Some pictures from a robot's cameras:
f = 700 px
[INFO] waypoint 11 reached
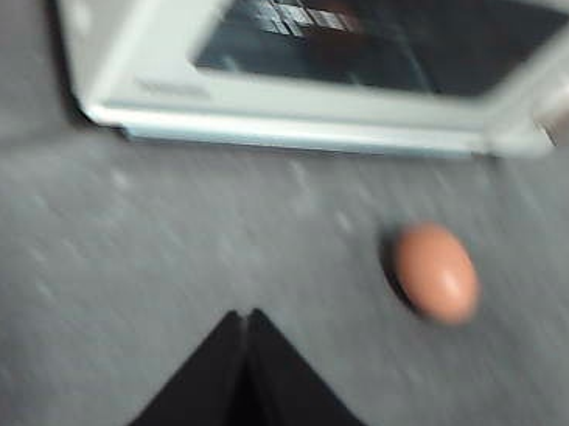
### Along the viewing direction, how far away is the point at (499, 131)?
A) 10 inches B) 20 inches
B

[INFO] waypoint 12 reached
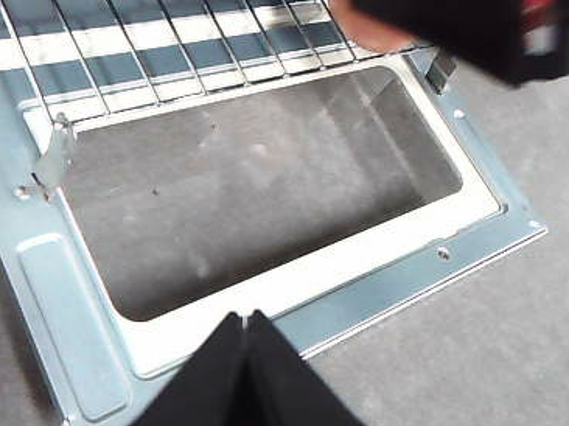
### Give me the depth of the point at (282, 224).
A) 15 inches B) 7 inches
A

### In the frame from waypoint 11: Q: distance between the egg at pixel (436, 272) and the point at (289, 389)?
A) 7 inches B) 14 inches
B

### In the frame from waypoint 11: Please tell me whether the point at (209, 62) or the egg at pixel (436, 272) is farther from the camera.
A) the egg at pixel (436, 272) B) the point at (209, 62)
A

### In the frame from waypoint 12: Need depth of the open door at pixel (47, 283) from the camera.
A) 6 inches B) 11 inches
B

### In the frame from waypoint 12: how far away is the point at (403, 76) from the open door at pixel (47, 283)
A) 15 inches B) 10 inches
B

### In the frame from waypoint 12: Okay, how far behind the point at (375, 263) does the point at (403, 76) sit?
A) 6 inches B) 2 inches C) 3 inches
C

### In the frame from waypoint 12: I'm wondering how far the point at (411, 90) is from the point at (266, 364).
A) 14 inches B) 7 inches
A

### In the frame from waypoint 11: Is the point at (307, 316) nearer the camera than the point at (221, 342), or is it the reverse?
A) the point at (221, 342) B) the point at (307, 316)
A

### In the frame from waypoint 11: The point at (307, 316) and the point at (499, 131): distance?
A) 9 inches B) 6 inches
A

